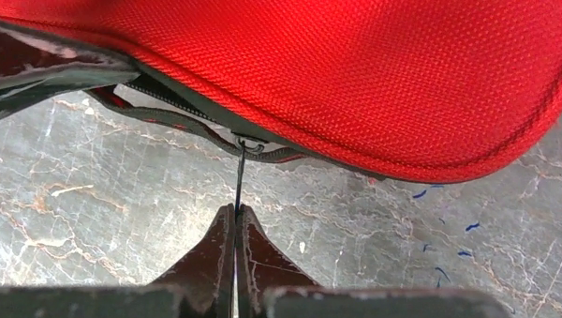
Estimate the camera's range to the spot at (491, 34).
It's roughly 0.120 metres from the lens.
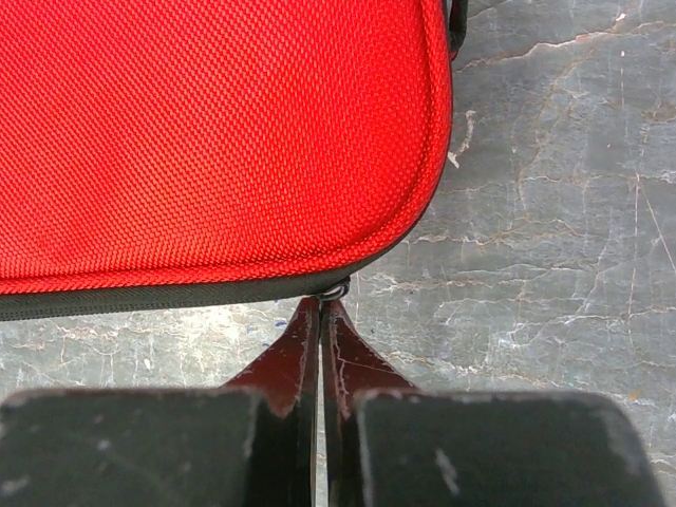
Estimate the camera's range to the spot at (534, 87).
It's roughly 0.197 metres from the lens.
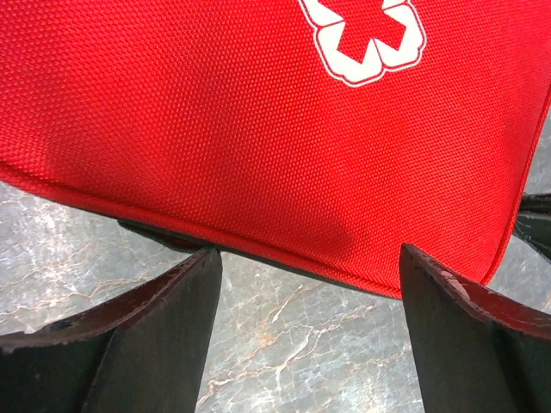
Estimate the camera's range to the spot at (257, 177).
It's roughly 0.145 metres from the lens.
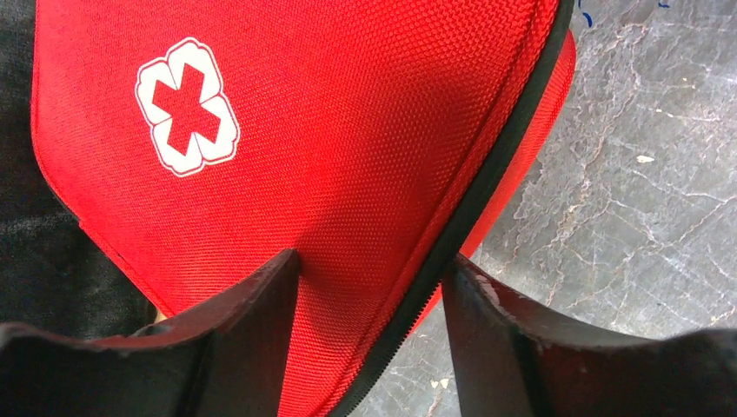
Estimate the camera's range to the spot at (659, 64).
It's roughly 0.153 metres from the lens.
